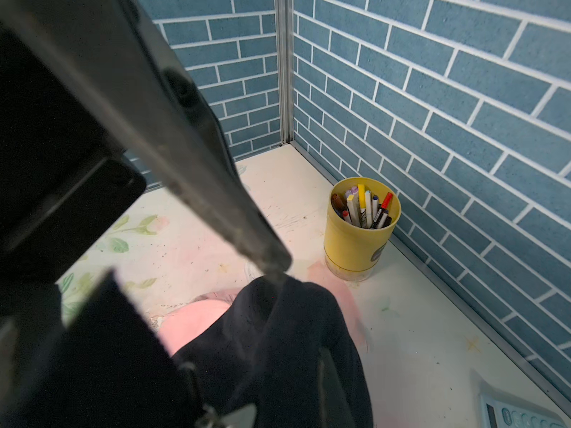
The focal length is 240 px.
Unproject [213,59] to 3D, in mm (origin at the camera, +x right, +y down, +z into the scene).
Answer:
(-166, -339, 599)

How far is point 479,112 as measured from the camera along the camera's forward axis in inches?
12.43

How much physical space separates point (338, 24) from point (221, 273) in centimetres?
51.5

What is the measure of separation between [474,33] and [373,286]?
392 mm

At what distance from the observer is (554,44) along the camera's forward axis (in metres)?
0.234

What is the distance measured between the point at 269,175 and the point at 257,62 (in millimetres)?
271

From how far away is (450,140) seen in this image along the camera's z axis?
36.2 centimetres

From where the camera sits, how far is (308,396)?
0.234ft

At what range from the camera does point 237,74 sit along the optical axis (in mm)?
641

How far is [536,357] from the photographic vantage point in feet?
1.166

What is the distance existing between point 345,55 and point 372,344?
1.702 ft

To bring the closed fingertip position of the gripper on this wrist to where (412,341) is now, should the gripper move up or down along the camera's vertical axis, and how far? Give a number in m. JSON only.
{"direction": "down", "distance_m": 0.152}

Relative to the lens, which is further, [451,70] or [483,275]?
[483,275]

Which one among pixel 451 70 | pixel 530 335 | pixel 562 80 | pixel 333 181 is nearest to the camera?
pixel 562 80

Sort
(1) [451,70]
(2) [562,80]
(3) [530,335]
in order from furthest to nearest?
(3) [530,335], (1) [451,70], (2) [562,80]

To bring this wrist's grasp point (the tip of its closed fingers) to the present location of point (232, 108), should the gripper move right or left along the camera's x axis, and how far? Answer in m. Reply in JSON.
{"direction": "left", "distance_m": 0.152}

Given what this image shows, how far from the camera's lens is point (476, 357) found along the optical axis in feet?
1.197

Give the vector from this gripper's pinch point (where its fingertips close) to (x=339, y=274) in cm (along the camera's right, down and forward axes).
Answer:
(9.6, 5.4, 35.5)

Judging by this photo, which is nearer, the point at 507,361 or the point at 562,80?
the point at 562,80

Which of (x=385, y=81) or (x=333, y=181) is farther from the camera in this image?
(x=333, y=181)

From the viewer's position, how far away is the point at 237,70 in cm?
63.5

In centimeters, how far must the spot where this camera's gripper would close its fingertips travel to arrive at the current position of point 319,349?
0.6

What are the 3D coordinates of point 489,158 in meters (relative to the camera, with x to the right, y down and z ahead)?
(0.295, -0.075, 0.321)

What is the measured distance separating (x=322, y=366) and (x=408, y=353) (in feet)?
1.289

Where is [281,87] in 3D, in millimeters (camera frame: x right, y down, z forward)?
(-7, -335, 703)

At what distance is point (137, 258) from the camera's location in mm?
511

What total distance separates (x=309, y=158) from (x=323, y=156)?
54 mm
